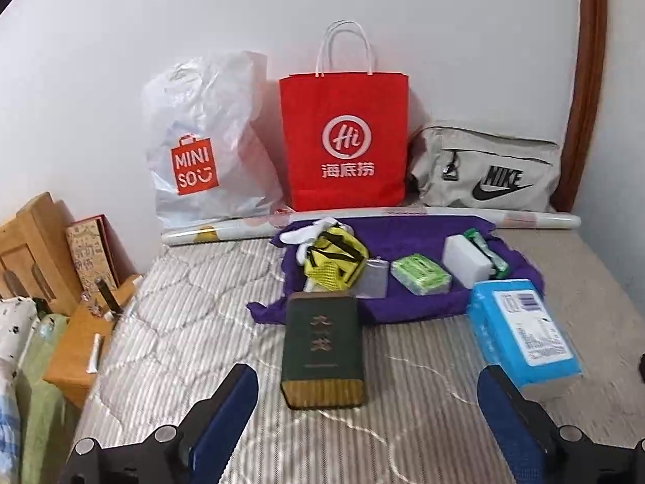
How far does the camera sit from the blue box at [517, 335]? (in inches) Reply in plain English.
Measured from the camera, the blue box at [517, 335] is 12.6 inches away.
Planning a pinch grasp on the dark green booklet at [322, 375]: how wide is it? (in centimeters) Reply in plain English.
In reality, the dark green booklet at [322, 375] is 7.7 centimeters wide.
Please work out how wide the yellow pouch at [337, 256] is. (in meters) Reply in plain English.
In reality, the yellow pouch at [337, 256] is 0.078 meters wide.
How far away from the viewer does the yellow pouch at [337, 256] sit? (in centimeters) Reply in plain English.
The estimated depth of the yellow pouch at [337, 256] from the camera is 43.5 centimeters.
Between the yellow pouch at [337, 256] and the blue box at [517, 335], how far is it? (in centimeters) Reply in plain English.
distance from the blue box at [517, 335] to the yellow pouch at [337, 256] is roughly 25.6 centimeters
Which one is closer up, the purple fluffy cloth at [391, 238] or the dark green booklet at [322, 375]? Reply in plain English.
Measured from the camera, the closer of the purple fluffy cloth at [391, 238] and the dark green booklet at [322, 375] is the dark green booklet.
